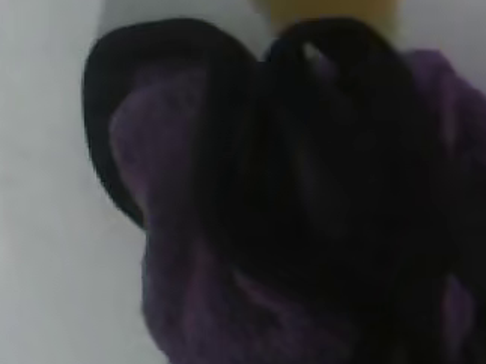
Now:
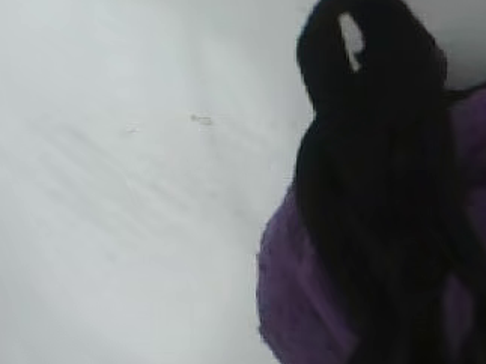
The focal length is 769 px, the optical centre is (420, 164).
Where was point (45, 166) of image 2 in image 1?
out of view
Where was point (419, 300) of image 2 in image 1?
moved
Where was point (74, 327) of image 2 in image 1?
out of view
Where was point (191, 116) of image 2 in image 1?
out of view
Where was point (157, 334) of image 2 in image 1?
out of view
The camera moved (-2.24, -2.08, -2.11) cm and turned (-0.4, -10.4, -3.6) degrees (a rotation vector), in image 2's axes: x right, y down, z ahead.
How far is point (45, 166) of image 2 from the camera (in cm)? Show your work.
Match in image 1: out of view, so can't triangulate
Estimated depth ≈ 24.5 cm
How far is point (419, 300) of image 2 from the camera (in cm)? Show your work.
Match in image 1: it moved, so can't triangulate
Estimated depth ≈ 11.1 cm
